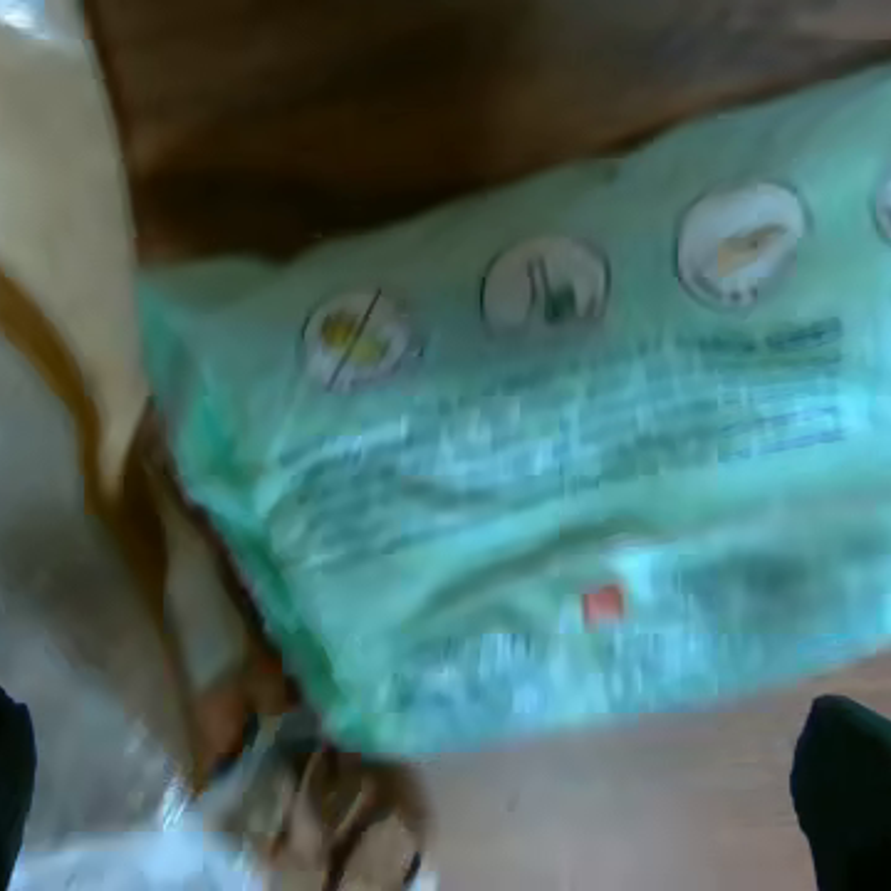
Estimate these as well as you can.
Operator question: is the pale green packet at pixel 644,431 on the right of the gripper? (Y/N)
Y.
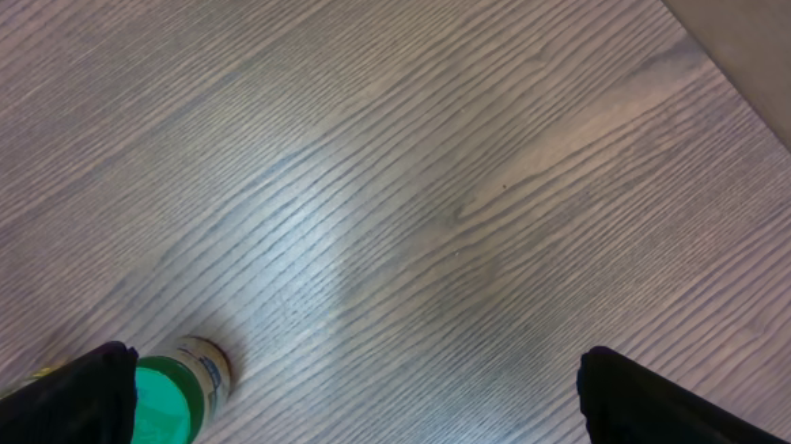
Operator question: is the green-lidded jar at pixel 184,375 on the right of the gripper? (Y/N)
N.
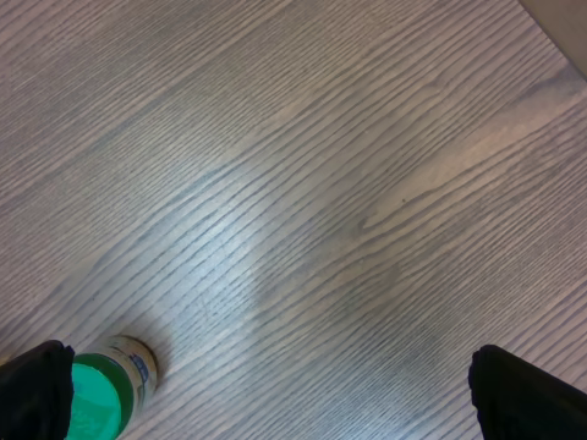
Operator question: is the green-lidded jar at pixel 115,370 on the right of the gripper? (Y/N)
N.
